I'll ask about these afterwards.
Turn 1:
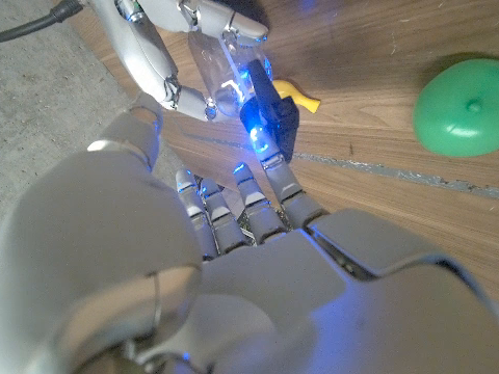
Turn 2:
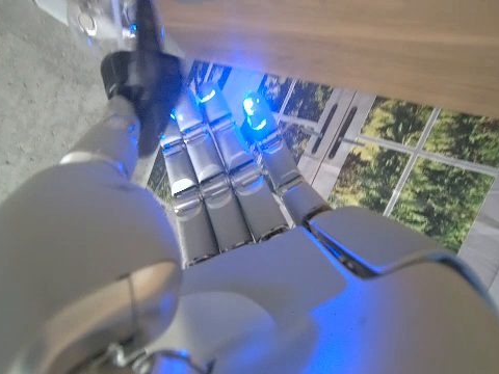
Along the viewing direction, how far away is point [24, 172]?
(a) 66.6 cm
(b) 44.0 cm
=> (a)
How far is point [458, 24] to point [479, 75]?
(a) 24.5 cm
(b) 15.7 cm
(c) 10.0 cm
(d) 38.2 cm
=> (c)
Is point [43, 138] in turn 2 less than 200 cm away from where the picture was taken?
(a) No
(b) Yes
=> (b)
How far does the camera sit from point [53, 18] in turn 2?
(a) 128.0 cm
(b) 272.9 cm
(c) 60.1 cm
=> (c)
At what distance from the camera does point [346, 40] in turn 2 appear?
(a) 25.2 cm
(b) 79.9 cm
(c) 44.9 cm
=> (c)
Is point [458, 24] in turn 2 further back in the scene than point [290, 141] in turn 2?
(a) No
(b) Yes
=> (a)
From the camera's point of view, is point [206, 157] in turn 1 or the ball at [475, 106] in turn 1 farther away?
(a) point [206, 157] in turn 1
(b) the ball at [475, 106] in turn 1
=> (a)
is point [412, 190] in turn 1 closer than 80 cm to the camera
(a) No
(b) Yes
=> (b)
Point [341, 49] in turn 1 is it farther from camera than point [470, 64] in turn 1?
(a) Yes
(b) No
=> (a)
